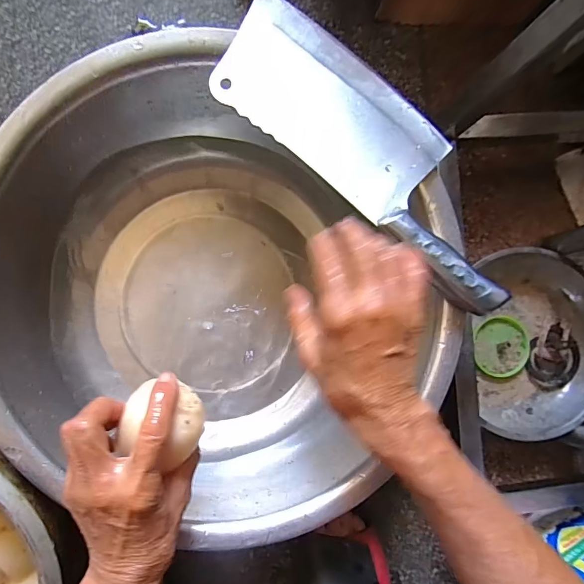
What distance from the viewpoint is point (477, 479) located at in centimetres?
27.4

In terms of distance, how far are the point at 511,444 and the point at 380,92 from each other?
431mm

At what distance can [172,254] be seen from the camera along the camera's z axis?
437 millimetres

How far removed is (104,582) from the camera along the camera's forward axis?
9.05 inches

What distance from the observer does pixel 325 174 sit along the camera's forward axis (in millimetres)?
366

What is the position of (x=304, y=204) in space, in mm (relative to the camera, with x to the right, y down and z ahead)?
(7, -94, 469)

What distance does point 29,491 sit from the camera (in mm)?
289

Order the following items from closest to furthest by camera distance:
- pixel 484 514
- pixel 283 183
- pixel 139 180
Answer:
1. pixel 484 514
2. pixel 139 180
3. pixel 283 183

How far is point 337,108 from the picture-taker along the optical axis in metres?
0.380

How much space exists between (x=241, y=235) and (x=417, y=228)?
7.43 inches

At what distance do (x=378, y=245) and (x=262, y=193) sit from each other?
19.9cm

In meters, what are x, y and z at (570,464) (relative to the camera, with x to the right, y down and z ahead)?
(0.340, 0.221, 0.541)

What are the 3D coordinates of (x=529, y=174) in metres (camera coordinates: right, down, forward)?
(0.278, -0.136, 0.566)

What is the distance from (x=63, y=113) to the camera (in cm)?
34.0

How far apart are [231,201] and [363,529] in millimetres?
392

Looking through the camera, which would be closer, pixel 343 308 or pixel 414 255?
pixel 343 308

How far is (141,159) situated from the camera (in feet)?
1.363

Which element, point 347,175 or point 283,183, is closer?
point 347,175

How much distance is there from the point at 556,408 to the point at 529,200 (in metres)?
0.256

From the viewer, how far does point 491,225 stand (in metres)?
0.551

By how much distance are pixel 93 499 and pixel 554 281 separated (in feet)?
1.815

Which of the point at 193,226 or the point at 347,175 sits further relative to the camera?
the point at 193,226

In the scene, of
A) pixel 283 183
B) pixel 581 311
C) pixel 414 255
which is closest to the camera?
pixel 414 255
